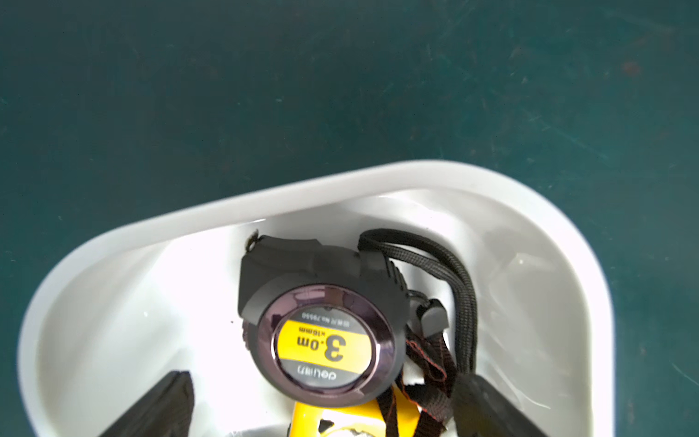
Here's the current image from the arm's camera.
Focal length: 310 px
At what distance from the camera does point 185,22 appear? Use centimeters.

12.0 cm

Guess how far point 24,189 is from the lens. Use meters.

0.132 m

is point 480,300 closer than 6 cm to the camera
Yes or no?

no

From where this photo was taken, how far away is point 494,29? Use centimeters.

12.5 cm

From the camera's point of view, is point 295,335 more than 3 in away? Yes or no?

yes

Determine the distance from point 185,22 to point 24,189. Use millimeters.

106 mm

